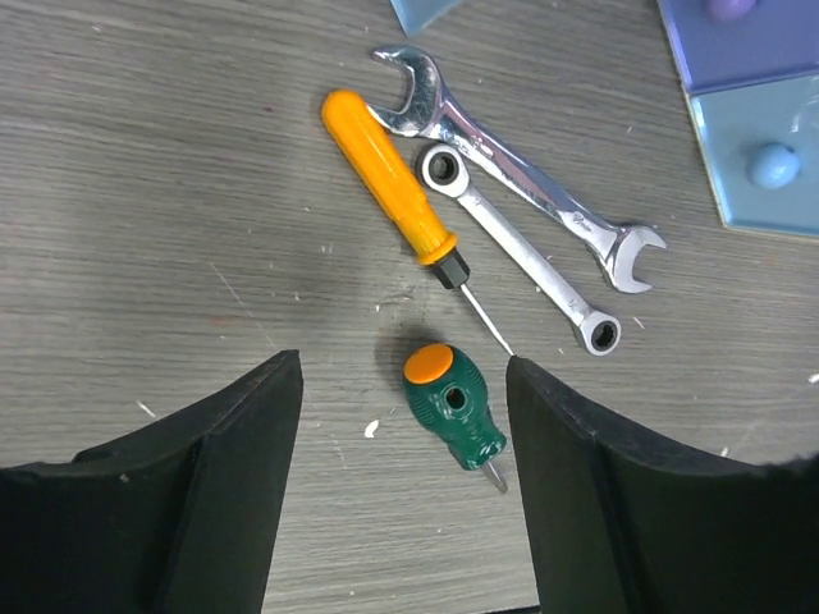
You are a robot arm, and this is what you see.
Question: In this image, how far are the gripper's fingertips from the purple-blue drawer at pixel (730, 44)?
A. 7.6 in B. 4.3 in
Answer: A. 7.6 in

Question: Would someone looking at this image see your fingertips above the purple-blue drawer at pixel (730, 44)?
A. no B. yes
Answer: A. no

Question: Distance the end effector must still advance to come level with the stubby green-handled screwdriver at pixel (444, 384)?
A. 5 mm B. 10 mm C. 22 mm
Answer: C. 22 mm

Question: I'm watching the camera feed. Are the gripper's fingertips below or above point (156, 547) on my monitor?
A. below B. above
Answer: B. above

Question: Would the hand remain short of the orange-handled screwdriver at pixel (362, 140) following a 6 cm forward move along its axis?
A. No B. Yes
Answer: B. Yes

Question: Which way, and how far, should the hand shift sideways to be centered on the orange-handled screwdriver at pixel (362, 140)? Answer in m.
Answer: 0.015 m left.

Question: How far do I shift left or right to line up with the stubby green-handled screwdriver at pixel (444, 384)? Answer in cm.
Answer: 1.6 cm right.

